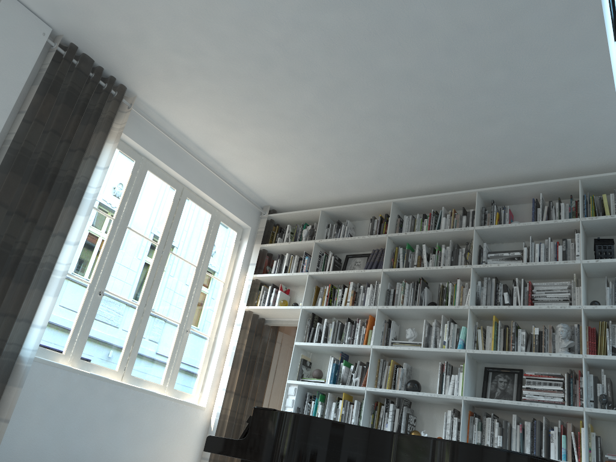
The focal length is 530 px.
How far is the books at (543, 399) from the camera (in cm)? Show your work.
Edges: (521, 397), (564, 400)
Physical size ≈ 32.2 cm
Size in the image = √((564 - 521)² + (400 - 397)²) = 43 px
Distance from the camera = focal length × physical size / size in the image = 530 × 32.2 / 43 = 396.9 cm
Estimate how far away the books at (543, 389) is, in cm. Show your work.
Edges: (523, 388), (563, 389)
Physical size ≈ 30.5 cm
Size in the image = √((563 - 523)² + (389 - 388)²) = 40 px
Distance from the camera = focal length × physical size / size in the image = 530 × 30.5 / 40 = 404.1 cm
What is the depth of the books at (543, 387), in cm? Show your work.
Edges: (523, 385), (563, 388)
Physical size ≈ 30.6 cm
Size in the image = √((563 - 523)² + (388 - 385)²) = 40 px
Distance from the camera = focal length × physical size / size in the image = 530 × 30.6 / 40 = 405.4 cm
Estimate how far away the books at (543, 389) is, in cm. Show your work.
Edges: (522, 388), (564, 388)
Physical size ≈ 31.2 cm
Size in the image = 564 - 522 = 42 px
Distance from the camera = focal length × physical size / size in the image = 530 × 31.2 / 42 = 393.7 cm
